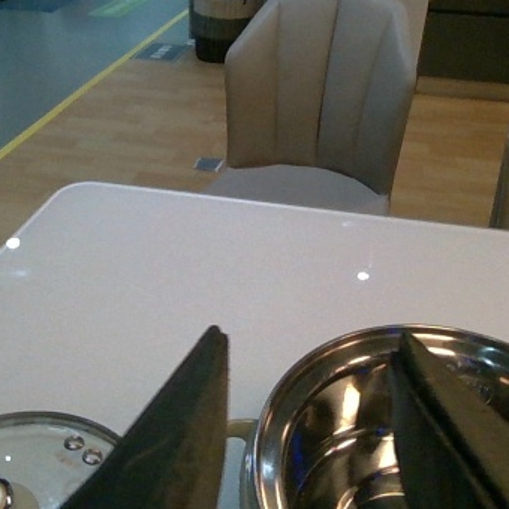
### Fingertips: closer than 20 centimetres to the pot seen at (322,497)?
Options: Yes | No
No

